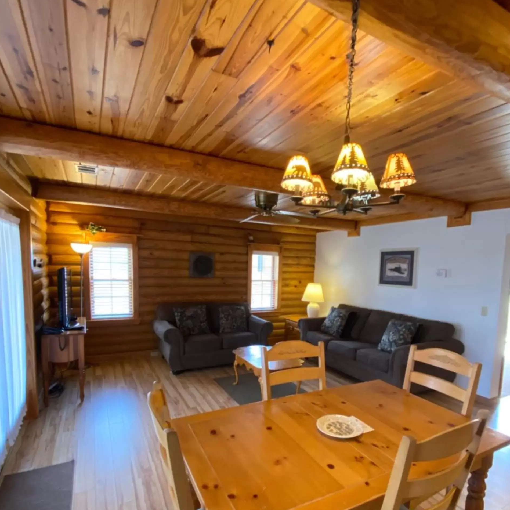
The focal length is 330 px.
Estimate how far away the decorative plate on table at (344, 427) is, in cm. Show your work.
Edges: (315, 423), (373, 430)
Actual span ≈ 27.9 cm
Span in pixels = √((373 − 315)² + (430 − 423)²) = 58 px
Distance = focal length × actual span ÷ span in pixels = 330 × 27.9 ÷ 58 = 158.7 cm
